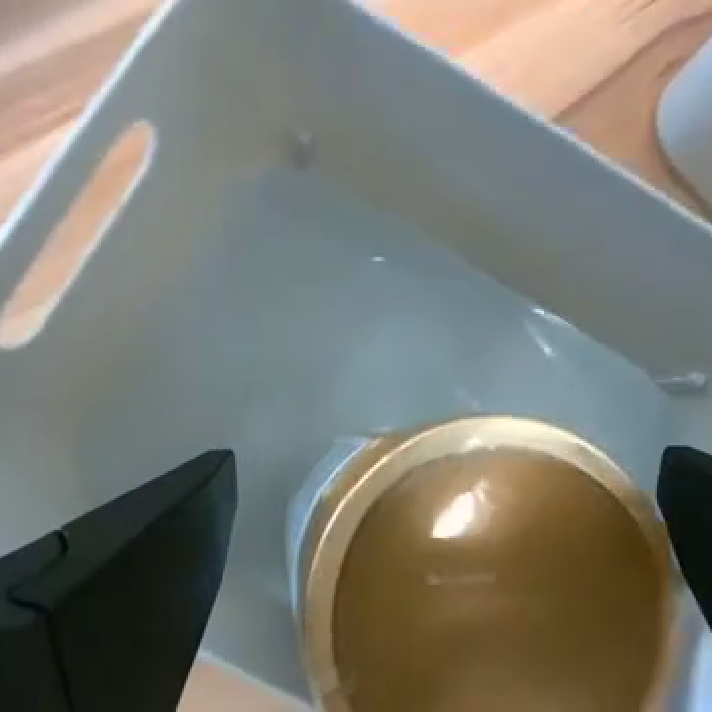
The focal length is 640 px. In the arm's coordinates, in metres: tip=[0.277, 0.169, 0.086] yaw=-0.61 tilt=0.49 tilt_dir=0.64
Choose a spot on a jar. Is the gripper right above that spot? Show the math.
Jar: pixel (491, 560)
Where the gripper would land: (450, 473)
Error right in the picture ~ 0.003 m
Error up in the picture ~ -0.013 m
Picture right, in the arm's axes = (cos(yaw), sin(yaw)) = (cos(-0.61), sin(-0.61)) = (0.820, -0.573)
Picture up, in the arm's axes = (-sin(yaw), cos(yaw)) = (0.573, 0.820)
Move = error right * picture right + error up * picture up = 0.003 * (0.820, -0.573) + (-0.013) * (0.573, 0.820) = (-0.005, -0.012) m
Target = tip + move = (0.277, 0.169) + (-0.005, -0.012) = (0.272, 0.157) m
Length of the move = sqrt((-0.005)**2 + (-0.012)**2) = 0.013 m
Lined up (within 0.02 m)? 0.013 < 0.02, so yes
